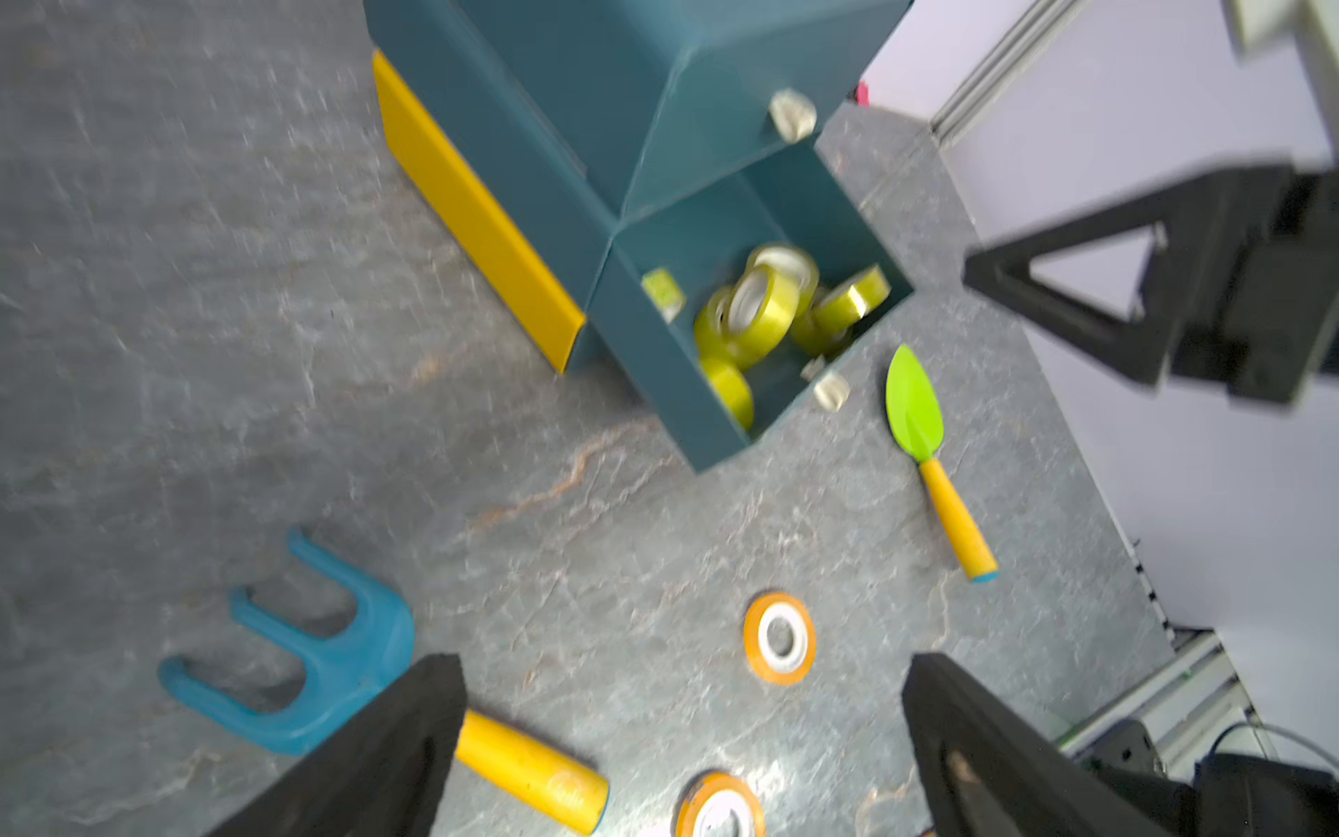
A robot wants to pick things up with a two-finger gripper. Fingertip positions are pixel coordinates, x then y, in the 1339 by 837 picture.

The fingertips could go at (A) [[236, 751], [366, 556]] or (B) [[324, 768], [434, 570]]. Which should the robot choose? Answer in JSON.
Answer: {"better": "A", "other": "slips"}

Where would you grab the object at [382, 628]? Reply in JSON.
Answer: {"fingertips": [[227, 748], [377, 561]]}

